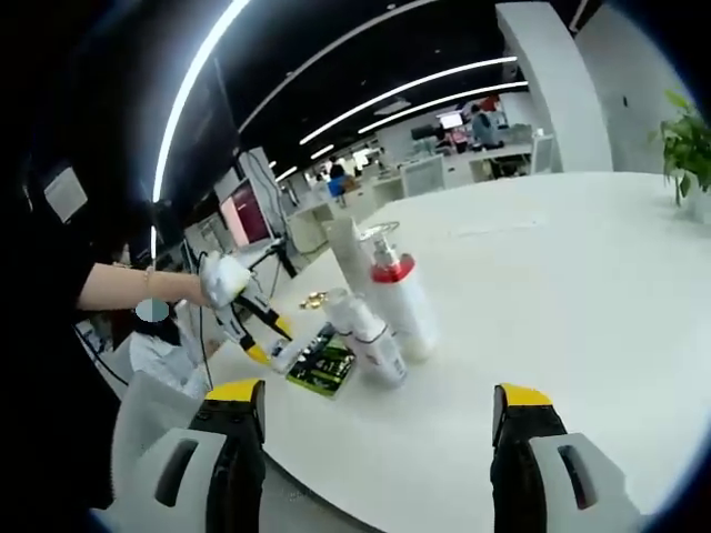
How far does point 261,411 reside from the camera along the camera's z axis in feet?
0.28

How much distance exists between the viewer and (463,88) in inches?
149.47

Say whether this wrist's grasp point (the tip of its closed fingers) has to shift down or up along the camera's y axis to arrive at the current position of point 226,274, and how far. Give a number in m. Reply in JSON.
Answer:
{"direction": "up", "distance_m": 0.058}

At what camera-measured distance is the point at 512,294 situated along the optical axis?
0.968 ft

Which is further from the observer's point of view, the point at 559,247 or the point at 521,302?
the point at 559,247

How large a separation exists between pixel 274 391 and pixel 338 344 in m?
0.13

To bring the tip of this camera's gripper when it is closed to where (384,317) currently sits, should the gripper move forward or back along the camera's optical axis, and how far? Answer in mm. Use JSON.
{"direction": "forward", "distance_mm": 127}

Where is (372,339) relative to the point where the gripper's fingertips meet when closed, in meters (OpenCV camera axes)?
(-0.008, 0.005, 0.091)

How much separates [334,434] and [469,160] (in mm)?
2549

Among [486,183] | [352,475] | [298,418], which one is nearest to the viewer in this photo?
[352,475]

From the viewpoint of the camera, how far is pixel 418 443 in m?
0.18

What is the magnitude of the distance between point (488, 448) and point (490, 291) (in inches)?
9.28

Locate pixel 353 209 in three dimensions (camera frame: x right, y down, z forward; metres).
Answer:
(-0.193, -0.842, 2.848)

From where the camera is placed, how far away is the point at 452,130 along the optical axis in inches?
160.94

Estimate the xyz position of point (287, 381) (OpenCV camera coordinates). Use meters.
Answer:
(-0.128, 0.163, 0.322)

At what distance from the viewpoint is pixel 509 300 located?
0.29 meters

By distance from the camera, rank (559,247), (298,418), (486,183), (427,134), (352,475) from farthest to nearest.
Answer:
(427,134) > (486,183) > (559,247) > (298,418) > (352,475)

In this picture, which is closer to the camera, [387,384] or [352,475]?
[352,475]

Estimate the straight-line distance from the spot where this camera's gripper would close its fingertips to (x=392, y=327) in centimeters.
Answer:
13.0

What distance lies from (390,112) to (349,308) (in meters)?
5.81

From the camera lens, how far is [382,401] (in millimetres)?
239

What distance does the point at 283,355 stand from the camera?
38.6 cm

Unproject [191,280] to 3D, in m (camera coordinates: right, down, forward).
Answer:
(-0.310, 0.007, 0.322)

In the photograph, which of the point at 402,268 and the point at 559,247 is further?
the point at 559,247

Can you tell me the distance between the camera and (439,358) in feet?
0.86

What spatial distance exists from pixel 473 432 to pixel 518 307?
0.18 meters

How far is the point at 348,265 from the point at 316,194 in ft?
11.04
